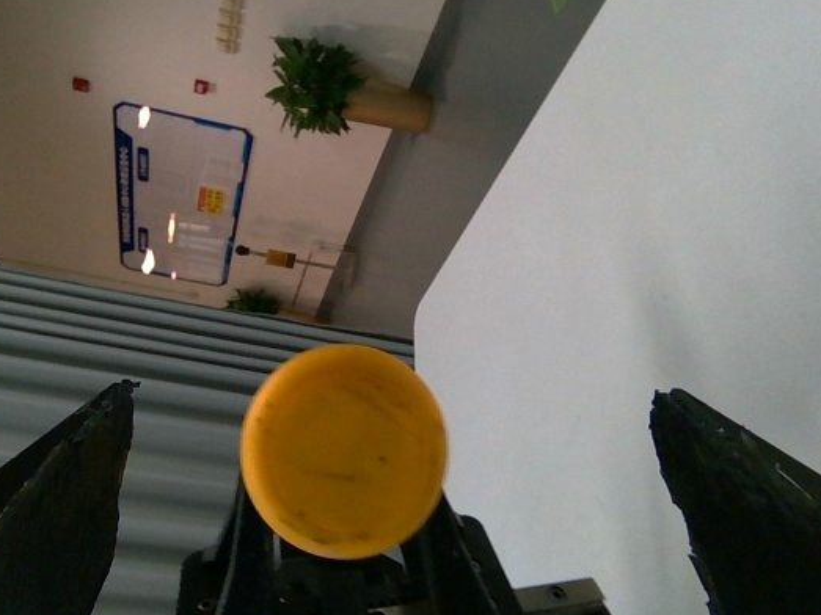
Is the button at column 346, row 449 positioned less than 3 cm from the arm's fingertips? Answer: Yes
